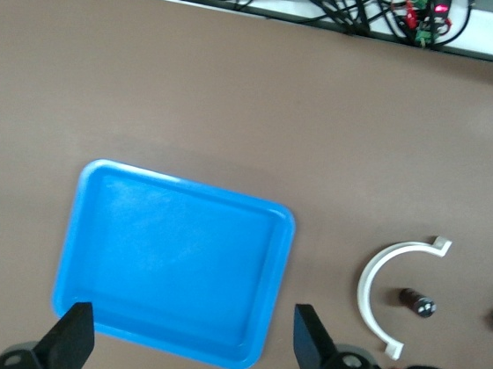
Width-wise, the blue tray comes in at 33.0 cm.
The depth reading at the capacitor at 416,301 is 48.6 cm.
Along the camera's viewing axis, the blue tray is 54.3 cm out.
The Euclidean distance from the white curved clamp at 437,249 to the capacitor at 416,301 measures 8.7 cm.
